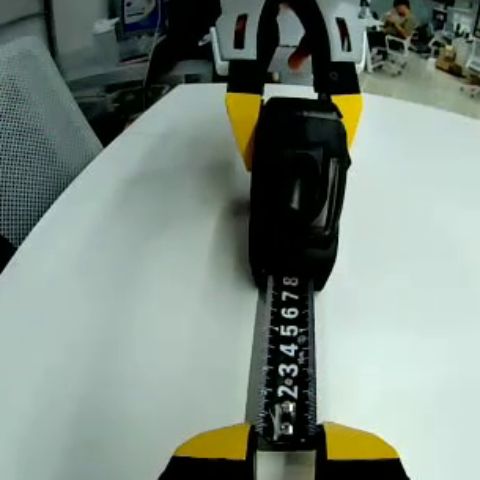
Q1. the tape measure, width
Report lengths in inches. Format: JSON
A1. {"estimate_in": 0.9}

